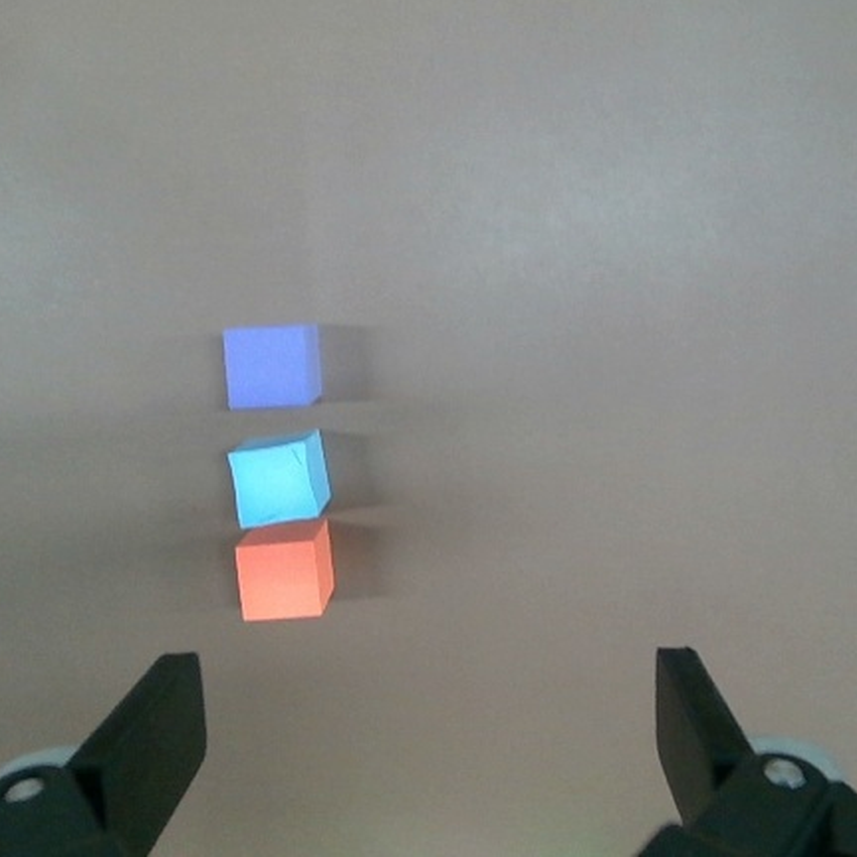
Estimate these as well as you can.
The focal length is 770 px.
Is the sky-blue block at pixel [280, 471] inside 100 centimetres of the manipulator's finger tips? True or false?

True

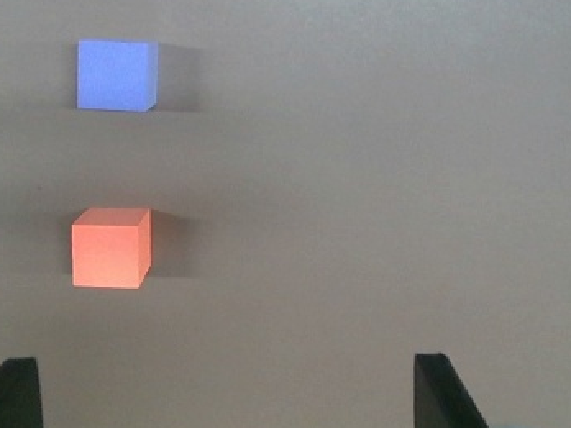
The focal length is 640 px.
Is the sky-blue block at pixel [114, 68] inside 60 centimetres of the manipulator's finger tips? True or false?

True

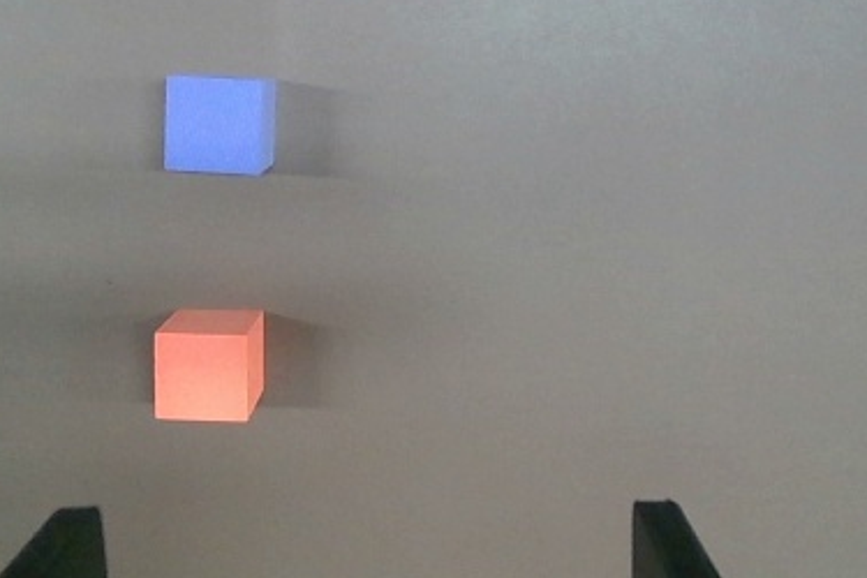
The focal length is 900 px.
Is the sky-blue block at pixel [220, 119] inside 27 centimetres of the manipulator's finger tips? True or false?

False

